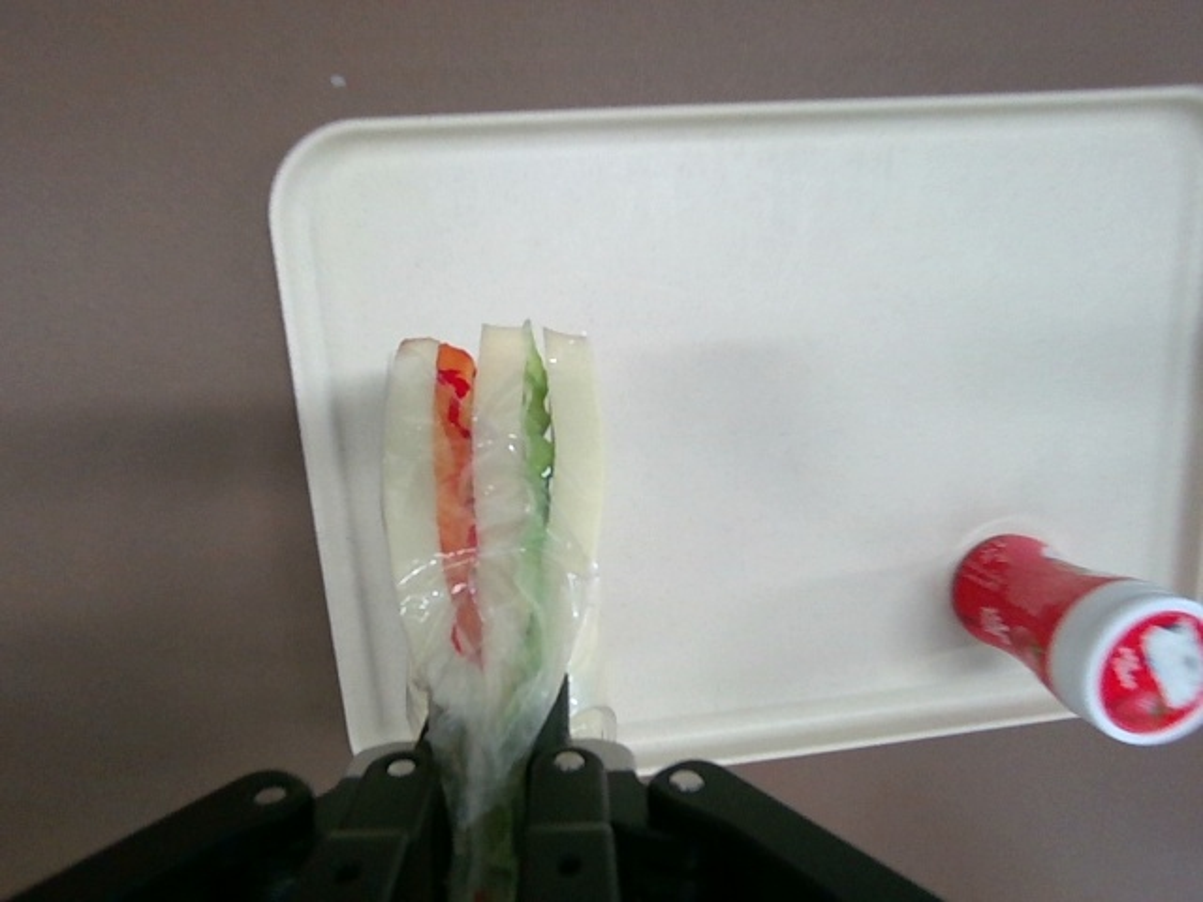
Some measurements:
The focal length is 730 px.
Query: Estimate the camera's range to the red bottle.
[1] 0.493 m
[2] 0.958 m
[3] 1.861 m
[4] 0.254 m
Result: 4
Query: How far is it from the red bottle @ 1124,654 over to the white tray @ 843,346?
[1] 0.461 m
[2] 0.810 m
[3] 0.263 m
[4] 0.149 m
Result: 4
